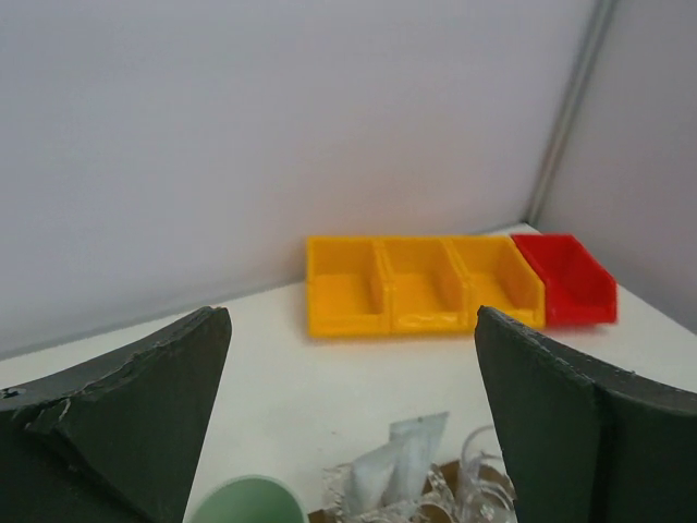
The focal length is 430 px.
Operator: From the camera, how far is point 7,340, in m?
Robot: It's 0.605m away.
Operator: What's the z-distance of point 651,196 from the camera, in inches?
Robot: That's 29.6in.
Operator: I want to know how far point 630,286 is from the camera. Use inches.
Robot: 32.4in from the camera.
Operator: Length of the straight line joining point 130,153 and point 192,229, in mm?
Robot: Just about 140mm.
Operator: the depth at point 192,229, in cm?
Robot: Looks like 64.0cm.
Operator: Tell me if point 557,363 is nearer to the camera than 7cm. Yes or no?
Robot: No
